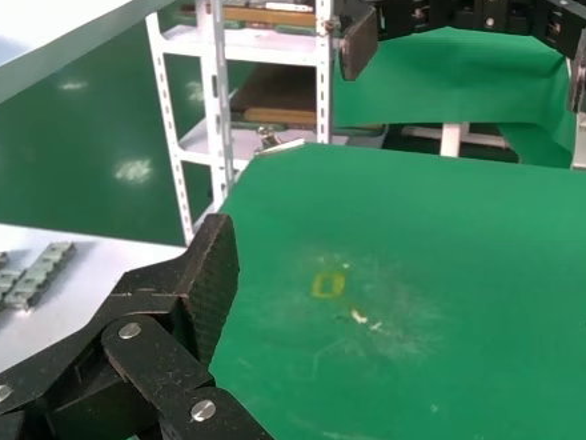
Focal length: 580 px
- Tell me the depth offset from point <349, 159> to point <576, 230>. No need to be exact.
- Looks like -13 cm.
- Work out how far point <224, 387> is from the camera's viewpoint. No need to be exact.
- I'd estimate 49 cm.
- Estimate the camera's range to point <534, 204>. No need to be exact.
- Close to 68 cm.
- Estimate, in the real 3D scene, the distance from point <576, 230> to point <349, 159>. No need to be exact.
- It's about 30 cm.
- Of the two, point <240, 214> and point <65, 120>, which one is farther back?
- I think point <65, 120>.
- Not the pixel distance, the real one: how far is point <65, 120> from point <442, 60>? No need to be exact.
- About 194 cm.
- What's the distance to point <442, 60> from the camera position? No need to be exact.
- I'd estimate 130 cm.
